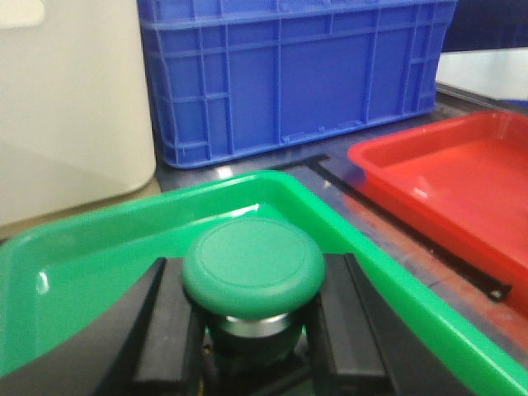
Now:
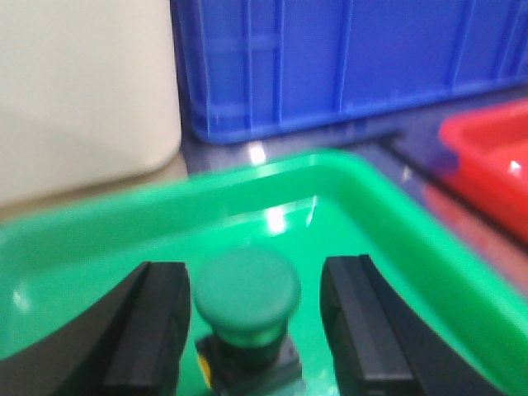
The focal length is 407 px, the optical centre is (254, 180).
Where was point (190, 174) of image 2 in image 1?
[163, 192]
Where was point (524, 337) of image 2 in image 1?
[378, 271]
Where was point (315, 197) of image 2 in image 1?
[257, 203]
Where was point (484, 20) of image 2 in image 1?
[384, 69]
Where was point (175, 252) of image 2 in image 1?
[157, 246]
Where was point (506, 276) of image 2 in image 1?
[386, 246]
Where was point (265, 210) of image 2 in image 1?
[221, 214]
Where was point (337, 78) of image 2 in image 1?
[275, 117]
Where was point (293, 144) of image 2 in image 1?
[244, 168]
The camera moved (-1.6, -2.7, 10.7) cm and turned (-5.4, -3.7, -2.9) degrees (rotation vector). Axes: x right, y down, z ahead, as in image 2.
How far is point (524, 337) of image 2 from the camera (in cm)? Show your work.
Match in image 1: (378, 271)
Lens distortion: small
Corrected for the turn = (378, 271) rotated by (5.4, 3.7, 2.9) degrees = (401, 240)
Shift in x = 401 - 524 = -123 px
Pixels from centre = 401 - 254 = 147 px
Depth = (focal length * move right - pixels from centre * move ahead) / shift = (407 * (-1.6) - 147 * 10.7) / (-123) = (-651.2 - 1572.9) / (-123) = -2224.1 / (-123) = 18.1 cm
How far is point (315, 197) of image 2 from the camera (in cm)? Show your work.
Match in image 1: (257, 203)
Lens distortion: small
Corrected for the turn = (257, 203) rotated by (5.4, 3.7, 2.9) degrees = (283, 165)
Shift in x = 283 - 315 = -32 px
Pixels from centre = 283 - 254 = 29 px
Depth = (focal length * move right - pixels from centre * move ahead) / shift = (407 * (-1.6) - 29 * 10.7) / (-32) = (-651.2 - 310.3) / (-32) = -961.5 / (-32) = 30.0 cm
